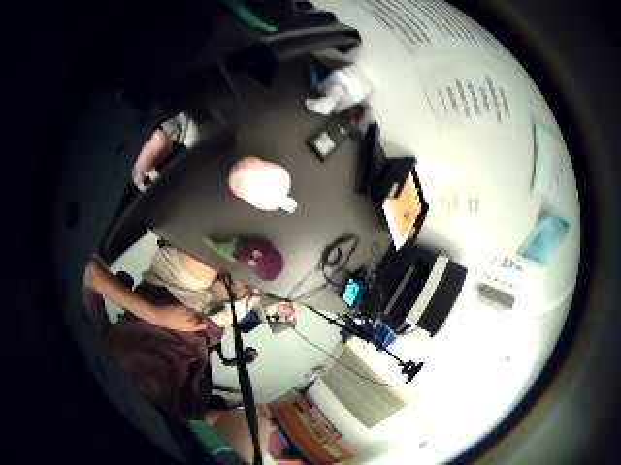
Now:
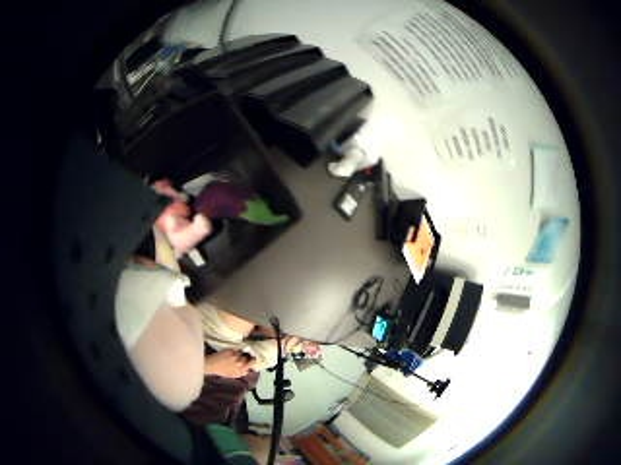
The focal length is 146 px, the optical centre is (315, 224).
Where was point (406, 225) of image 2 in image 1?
[390, 182]
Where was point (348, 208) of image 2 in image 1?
[323, 147]
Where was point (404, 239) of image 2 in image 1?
[386, 194]
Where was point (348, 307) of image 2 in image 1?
[316, 261]
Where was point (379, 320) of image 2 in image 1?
[350, 282]
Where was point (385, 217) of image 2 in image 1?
[367, 168]
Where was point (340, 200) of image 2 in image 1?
[315, 138]
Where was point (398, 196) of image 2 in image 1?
[385, 152]
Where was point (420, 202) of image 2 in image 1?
[408, 161]
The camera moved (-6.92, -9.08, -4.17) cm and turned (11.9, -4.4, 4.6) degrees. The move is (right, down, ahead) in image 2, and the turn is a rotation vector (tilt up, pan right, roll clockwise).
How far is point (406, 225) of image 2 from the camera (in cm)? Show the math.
Same point in image 1: (390, 182)
Lens distortion: too large to triangulate
Estimated depth: about 56.8 cm
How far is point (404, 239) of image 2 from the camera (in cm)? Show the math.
Same point in image 1: (386, 194)
Lens distortion: too large to triangulate
Estimated depth: about 54.0 cm
